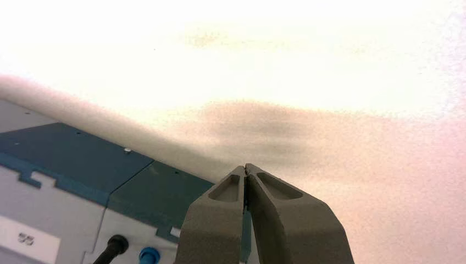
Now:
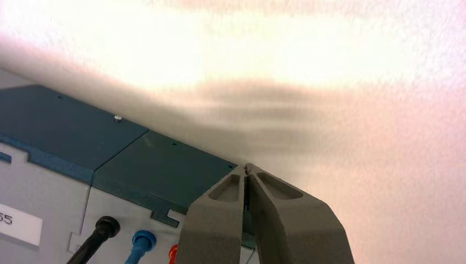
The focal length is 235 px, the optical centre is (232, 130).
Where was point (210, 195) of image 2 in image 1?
on the gripper
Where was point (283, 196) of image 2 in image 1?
on the gripper
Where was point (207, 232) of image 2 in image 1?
on the gripper
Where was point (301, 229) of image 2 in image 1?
on the gripper
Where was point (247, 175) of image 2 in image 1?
on the gripper
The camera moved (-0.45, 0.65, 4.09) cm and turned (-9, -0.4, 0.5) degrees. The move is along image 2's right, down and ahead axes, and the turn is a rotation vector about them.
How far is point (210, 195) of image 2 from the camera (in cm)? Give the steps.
Match in image 1: it moves with the camera, so can't triangulate
Depth ≈ 9.1 cm
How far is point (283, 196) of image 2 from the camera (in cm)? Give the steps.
Match in image 1: it moves with the camera, so can't triangulate
Depth ≈ 9.4 cm
